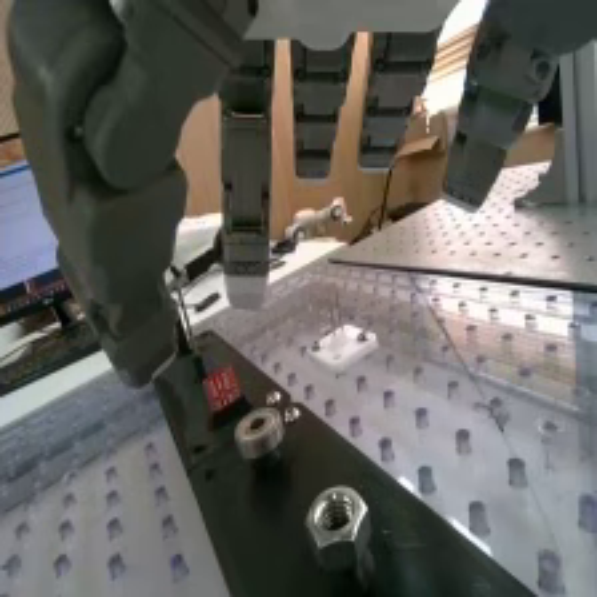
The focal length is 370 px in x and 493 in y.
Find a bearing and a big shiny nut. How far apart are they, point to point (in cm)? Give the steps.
Bearing: at (262, 433), depth ≈ 16.6 cm
Big shiny nut: at (337, 513), depth ≈ 12.0 cm
Gap in the image plane ≈ 3.0 cm
Depth gap = 16.6 - 12.0 = 4.6 cm
Distance = sqrt(gap in the image plane^2 + depth gap^2) = sqrt(3.0^2 + 4.6^2) = 5.5 cm
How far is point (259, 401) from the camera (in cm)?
22.5
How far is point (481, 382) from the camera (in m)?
0.187
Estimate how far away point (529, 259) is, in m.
0.295
